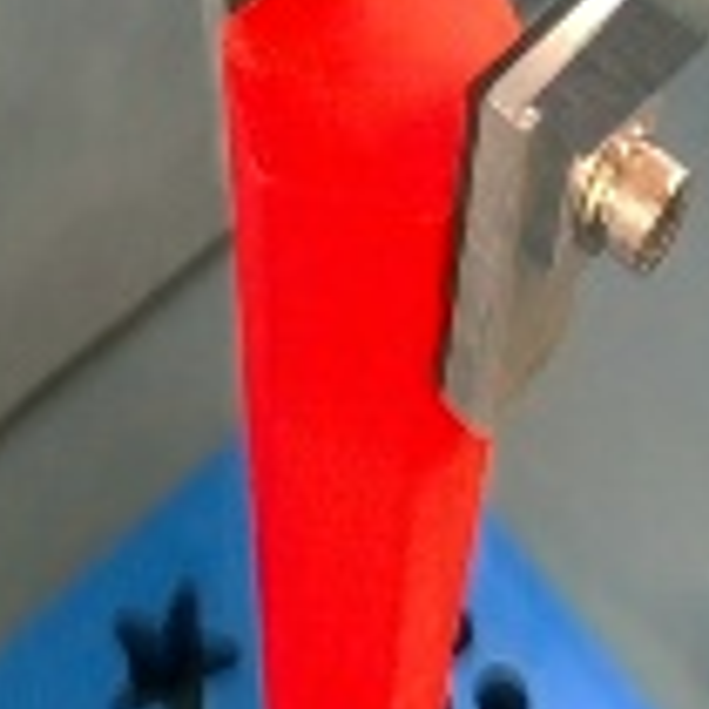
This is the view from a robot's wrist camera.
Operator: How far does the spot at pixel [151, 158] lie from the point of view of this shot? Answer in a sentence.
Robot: It's 19.1 in away.
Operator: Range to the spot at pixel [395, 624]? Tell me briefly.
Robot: 7.4 in.
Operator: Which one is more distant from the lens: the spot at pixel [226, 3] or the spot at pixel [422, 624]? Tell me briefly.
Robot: The spot at pixel [422, 624].
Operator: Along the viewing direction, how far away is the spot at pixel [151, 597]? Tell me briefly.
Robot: Close to 14.5 in.
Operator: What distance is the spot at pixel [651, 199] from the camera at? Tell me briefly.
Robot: Close to 4.7 in.
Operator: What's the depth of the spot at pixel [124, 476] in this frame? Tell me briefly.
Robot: About 17.7 in from the camera.
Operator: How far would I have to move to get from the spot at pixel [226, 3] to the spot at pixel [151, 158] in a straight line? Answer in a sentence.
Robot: I'd say 13.7 in.
